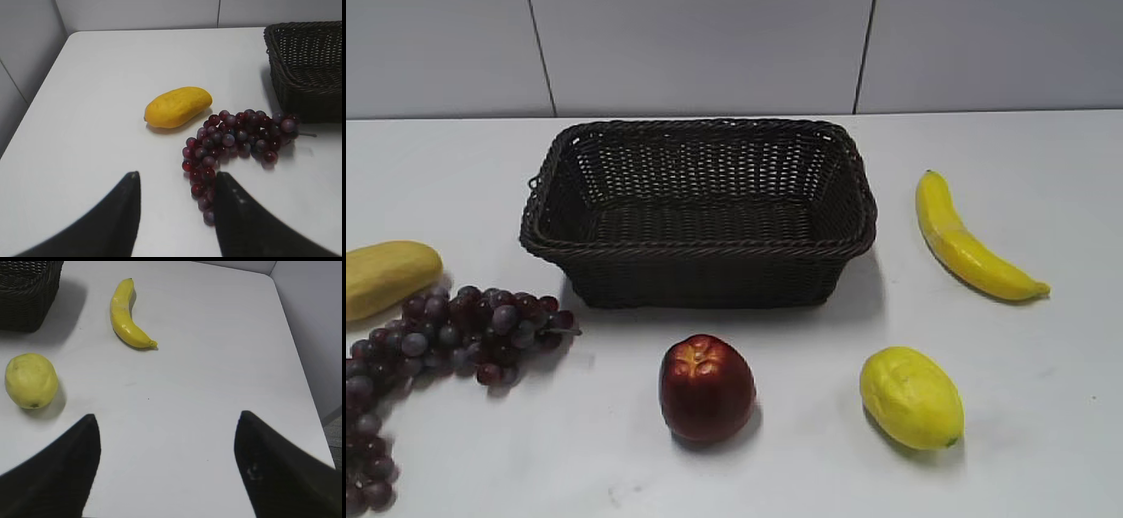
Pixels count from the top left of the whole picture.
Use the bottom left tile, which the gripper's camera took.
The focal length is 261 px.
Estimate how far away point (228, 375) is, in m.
0.451
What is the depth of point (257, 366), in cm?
47.1
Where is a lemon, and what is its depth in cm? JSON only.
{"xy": [31, 380], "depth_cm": 33.3}
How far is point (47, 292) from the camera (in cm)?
42.6
